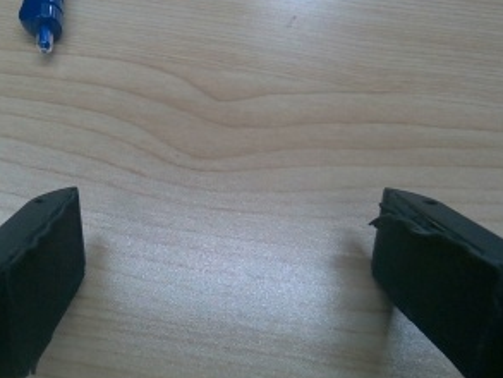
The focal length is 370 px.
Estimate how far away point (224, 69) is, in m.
0.139
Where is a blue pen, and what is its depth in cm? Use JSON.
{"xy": [42, 9], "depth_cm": 14.1}
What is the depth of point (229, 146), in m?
0.122
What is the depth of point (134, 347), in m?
0.094
